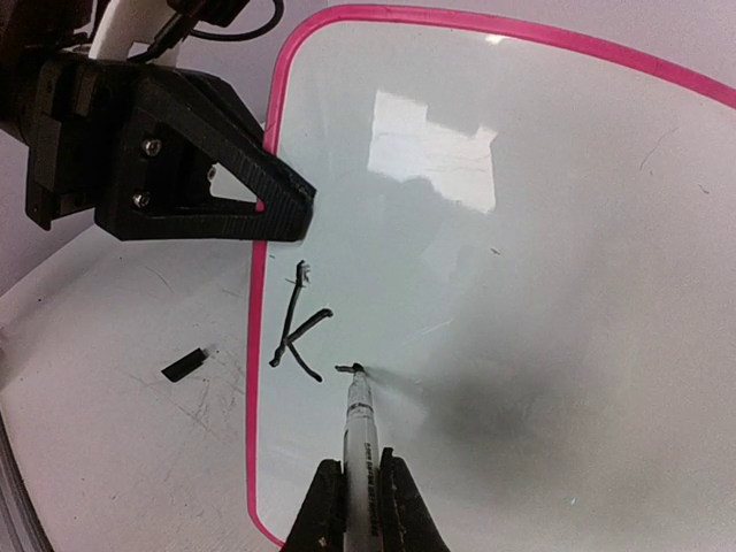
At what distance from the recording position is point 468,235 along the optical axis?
11.5 cm

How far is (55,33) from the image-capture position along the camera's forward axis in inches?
4.91

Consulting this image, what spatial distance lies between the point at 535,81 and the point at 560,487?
0.143 m

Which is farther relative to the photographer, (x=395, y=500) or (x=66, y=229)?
(x=66, y=229)

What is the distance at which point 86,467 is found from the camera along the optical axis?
0.855ft

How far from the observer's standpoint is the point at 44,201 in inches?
4.50

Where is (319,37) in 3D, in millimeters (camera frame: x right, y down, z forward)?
(-13, -78, 112)

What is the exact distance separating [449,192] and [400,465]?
7.7cm

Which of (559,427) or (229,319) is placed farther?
(229,319)

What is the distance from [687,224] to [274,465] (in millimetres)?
199

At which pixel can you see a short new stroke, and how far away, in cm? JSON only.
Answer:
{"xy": [345, 367], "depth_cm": 14.6}

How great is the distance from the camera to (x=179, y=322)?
1.206 feet

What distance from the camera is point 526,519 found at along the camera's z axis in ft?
0.448

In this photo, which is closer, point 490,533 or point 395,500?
point 395,500

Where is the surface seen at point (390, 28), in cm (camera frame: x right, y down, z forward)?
(1.0, -7.6, 10.4)

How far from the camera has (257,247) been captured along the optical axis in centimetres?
14.4

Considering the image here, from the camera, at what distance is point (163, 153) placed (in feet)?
0.428

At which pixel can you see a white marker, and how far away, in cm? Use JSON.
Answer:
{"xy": [359, 443], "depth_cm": 10.1}

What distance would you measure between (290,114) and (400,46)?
0.141 feet
